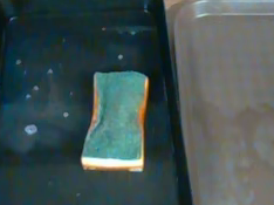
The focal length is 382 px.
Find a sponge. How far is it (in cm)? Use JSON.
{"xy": [117, 121], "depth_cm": 35.4}
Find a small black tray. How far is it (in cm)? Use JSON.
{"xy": [42, 111], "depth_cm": 38.1}
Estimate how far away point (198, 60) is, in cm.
43.1
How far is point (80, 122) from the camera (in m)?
0.379
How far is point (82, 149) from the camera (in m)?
0.366
